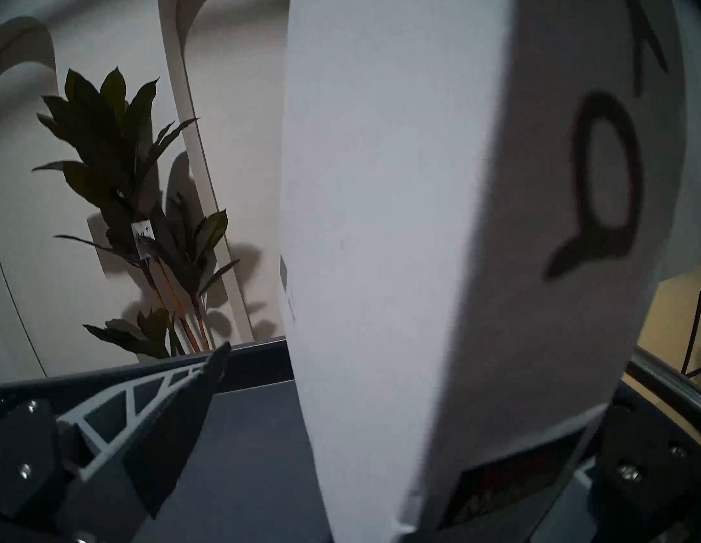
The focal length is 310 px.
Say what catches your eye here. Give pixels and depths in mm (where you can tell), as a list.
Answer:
- white book (395, 228)
- plant (117, 174): 881 mm

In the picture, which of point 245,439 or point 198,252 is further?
point 198,252

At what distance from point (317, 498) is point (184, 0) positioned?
1726 millimetres

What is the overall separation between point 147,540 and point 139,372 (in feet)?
0.638

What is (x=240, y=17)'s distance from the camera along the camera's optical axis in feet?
3.739

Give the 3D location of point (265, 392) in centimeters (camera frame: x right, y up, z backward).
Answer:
(-9.3, -13.4, -33.3)

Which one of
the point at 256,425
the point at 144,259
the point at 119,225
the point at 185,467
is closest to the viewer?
the point at 185,467

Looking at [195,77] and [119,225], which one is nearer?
[119,225]

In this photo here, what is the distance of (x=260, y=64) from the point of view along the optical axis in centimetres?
120.5

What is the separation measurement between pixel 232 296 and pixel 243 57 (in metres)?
1.013

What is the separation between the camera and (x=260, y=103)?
1247 mm

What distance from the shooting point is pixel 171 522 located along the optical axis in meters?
0.192

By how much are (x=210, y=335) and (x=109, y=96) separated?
95.4cm

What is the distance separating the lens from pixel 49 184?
45.97 inches

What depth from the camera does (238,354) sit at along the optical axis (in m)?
0.328

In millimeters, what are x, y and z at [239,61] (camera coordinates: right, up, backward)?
(-456, 877, -1191)

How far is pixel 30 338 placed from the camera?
4.407 ft

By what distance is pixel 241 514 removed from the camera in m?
0.199
